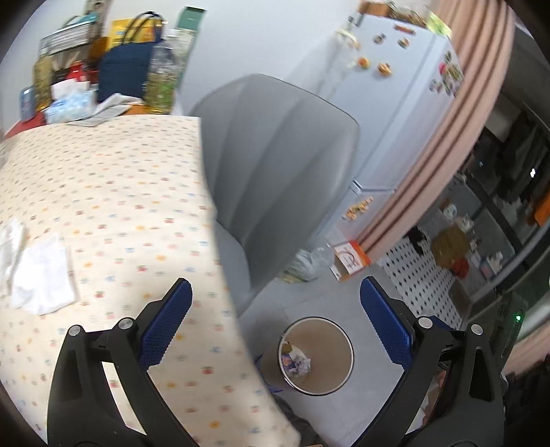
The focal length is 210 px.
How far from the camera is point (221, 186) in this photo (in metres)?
0.61

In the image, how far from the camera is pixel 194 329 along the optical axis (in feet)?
0.54

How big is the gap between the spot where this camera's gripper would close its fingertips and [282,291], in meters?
0.99

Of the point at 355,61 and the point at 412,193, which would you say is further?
the point at 412,193

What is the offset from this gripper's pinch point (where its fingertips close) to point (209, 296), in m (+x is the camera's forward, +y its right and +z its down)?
(0.064, -0.065, 0.041)

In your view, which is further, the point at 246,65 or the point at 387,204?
the point at 387,204

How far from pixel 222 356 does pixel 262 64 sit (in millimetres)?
1071

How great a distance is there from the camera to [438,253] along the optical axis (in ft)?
6.38

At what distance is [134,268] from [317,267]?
916mm

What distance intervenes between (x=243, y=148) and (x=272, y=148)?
83 millimetres

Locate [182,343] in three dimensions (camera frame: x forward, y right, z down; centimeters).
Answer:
(15.1, -8.1, 10.8)

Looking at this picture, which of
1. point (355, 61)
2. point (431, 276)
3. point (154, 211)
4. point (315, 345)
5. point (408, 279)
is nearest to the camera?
point (154, 211)

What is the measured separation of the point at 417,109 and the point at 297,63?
61.6cm

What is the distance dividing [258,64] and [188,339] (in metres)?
1.05

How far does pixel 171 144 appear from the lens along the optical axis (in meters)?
0.35

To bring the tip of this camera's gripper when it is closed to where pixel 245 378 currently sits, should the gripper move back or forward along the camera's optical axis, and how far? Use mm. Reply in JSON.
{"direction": "forward", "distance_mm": 20}

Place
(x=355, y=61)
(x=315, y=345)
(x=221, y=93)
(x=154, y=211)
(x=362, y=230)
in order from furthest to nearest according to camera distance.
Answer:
1. (x=362, y=230)
2. (x=355, y=61)
3. (x=315, y=345)
4. (x=221, y=93)
5. (x=154, y=211)

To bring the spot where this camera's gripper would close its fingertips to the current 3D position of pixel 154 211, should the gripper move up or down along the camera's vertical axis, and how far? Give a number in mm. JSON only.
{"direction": "up", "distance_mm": 46}

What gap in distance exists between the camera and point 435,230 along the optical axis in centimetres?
221.2

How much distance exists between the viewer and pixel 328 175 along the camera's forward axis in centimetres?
40.3

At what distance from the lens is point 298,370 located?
61.1 cm

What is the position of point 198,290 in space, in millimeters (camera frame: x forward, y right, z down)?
(194, -76, 70)

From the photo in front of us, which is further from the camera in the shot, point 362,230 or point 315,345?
point 362,230

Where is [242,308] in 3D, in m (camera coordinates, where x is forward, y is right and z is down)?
(0.505, -0.082, 0.225)

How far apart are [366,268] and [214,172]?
128.4 cm

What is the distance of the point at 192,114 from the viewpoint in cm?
50.7

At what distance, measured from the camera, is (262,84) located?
0.50m
